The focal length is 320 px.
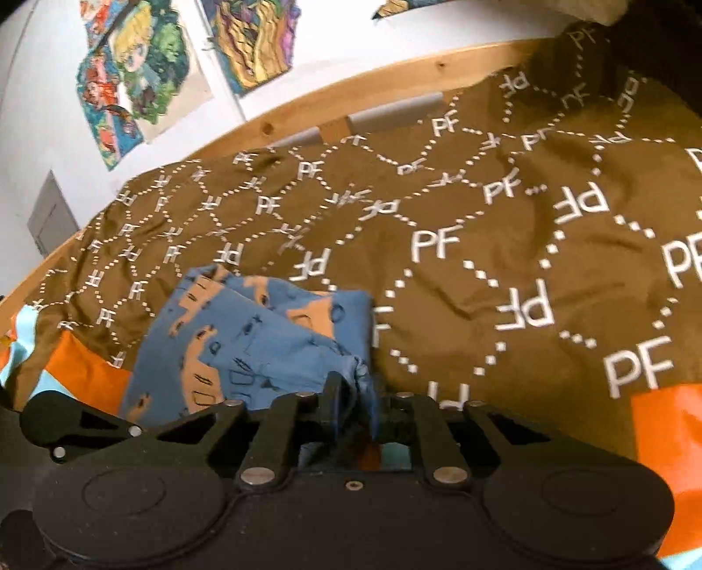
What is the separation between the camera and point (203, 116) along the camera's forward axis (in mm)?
553

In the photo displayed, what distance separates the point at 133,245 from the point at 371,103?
418mm

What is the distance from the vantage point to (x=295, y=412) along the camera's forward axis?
8.6cm

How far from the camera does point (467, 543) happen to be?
0.125 ft

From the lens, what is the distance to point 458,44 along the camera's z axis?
1.151 feet

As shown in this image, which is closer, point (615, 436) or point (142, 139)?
point (615, 436)

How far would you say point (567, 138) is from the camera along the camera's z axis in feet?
0.591

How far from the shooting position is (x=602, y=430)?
95 millimetres

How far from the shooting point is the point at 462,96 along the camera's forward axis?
30.7 cm

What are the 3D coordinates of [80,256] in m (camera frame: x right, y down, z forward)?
(-0.456, -0.077, 0.401)

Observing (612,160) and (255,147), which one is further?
(255,147)

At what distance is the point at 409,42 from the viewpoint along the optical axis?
375 millimetres

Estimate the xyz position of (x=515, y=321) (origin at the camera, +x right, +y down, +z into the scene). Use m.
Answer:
(0.087, 0.010, 0.163)

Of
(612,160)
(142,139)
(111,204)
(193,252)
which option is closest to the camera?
(612,160)

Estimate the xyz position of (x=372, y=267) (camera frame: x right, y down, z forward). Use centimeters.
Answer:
(1.3, -2.5, 22.9)

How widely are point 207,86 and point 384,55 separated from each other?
36.1cm

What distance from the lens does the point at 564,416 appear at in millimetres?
114

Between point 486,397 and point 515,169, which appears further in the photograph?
point 515,169

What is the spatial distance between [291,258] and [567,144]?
243 mm

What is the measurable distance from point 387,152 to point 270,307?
26.5 centimetres

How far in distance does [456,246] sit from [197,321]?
195mm

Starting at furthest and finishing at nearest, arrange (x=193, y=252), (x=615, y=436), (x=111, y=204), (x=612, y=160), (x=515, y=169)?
(x=111, y=204), (x=193, y=252), (x=515, y=169), (x=612, y=160), (x=615, y=436)

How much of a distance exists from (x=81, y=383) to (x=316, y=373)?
15.25 inches
